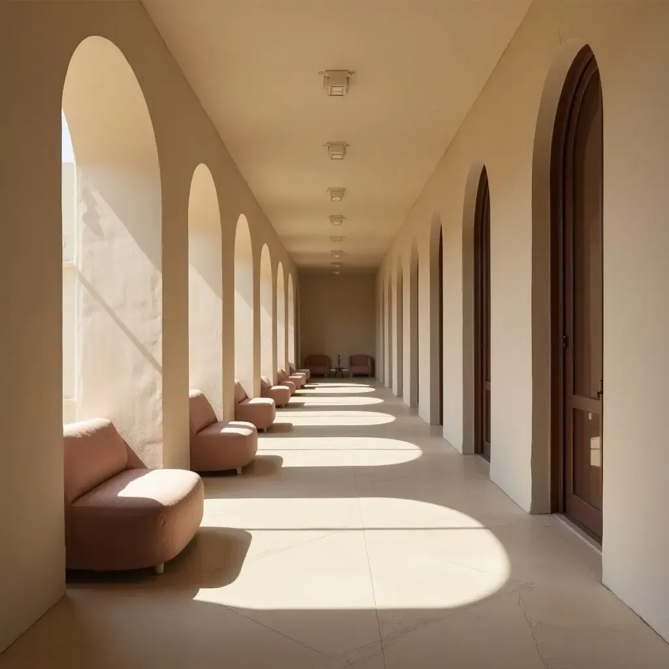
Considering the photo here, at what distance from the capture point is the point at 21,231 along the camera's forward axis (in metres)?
3.16

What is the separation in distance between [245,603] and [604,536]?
196 centimetres

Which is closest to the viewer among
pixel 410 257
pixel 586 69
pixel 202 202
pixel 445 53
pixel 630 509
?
pixel 630 509

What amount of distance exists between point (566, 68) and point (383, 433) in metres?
6.14

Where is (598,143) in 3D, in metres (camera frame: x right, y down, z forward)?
(1.74, -1.26, 4.58)

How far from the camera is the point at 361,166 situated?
32.2ft

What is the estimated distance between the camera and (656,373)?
317 cm

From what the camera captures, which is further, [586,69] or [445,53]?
[445,53]

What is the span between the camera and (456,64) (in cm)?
622

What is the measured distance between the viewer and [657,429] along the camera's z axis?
10.3 ft

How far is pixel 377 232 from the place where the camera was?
16047mm

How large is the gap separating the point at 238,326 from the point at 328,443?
2963 mm

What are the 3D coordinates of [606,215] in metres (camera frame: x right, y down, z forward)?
(1.48, -0.65, 3.77)

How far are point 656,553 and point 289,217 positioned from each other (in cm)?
1160

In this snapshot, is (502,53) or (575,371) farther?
(502,53)

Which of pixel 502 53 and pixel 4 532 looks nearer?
pixel 4 532

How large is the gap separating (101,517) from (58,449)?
1.76 ft

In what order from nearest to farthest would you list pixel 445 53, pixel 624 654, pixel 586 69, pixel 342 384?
1. pixel 624 654
2. pixel 586 69
3. pixel 445 53
4. pixel 342 384

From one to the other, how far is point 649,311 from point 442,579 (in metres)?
1.82

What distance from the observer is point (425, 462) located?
7562 mm

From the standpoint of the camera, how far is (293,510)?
17.9 ft

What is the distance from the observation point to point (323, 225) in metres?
15.1

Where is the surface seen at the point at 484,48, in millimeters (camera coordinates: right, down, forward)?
(1276, -2438, 5891)
